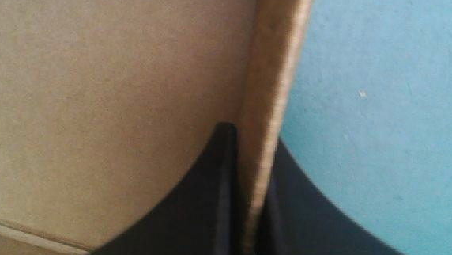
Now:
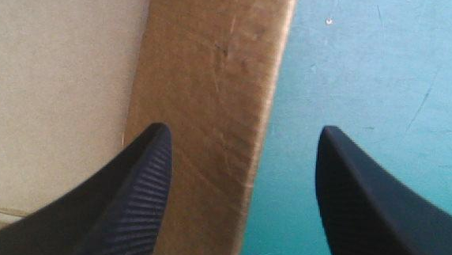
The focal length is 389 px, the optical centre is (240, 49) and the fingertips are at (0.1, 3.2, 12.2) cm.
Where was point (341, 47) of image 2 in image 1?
[373, 118]
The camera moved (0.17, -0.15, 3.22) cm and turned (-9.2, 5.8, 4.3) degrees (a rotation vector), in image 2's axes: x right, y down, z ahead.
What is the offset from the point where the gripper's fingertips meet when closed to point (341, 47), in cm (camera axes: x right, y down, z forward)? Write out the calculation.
In image 1: (373, 118)
Lens distortion: small
Corrected for the turn = (373, 118) rotated by (9.2, -5.8, -4.3) degrees = (331, 46)
Disparity in x = 331 - 341 = -10 px
Pixels from centre = 331 - 240 = 91 px
Depth = (focal length · move right - pixels from centre · move ahead) / disparity = (389 · 0.17 - 91 · 3.22) / (-10) = (66.13 - 293.02) / (-10) = -226.89 / (-10) = 22.7 cm
Right of the camera = (x - centre x) · depth / focal length = (341 - 240) · 22.7 / 389 = 5.9 cm
Down from the camera = (y - centre y) · depth / focal length = (47 - 49) · 22.7 / 389 = -0.1 cm
From the fingertips = (right, down, depth) - fingertips = (5.9, -0.1, 22.7) - (0.1, 3.2, 12.2) = (5.8, -3.3, 10.5) cm
If I closed now, would that point be between the fingertips? no
